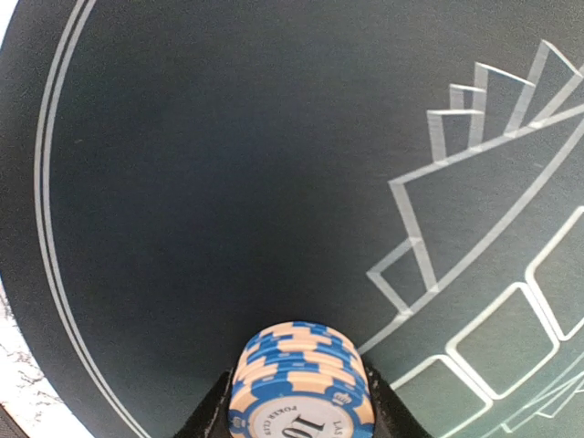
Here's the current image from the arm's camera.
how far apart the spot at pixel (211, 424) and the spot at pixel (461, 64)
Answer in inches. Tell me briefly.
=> approx 4.4 inches
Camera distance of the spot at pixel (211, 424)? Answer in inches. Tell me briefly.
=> 2.4 inches, roughly.
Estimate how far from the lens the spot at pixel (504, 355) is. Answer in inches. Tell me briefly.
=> Roughly 3.4 inches.
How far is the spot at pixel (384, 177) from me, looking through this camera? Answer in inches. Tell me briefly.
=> It's about 3.0 inches away.
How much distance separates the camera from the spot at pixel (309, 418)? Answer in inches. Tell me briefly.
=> It's roughly 2.7 inches from the lens.
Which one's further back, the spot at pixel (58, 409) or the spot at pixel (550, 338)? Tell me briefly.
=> Farther: the spot at pixel (58, 409)
